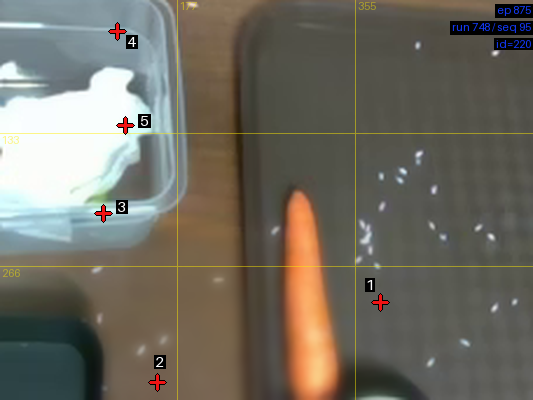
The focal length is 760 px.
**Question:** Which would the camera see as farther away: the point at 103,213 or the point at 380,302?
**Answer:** point at 380,302

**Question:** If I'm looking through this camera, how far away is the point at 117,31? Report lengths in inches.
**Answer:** 18

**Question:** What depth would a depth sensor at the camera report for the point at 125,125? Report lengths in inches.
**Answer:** 19

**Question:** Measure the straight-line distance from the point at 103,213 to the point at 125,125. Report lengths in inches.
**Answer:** 4

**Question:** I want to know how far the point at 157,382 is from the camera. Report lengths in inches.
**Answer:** 18

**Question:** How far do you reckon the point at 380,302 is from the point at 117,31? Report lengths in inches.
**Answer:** 9

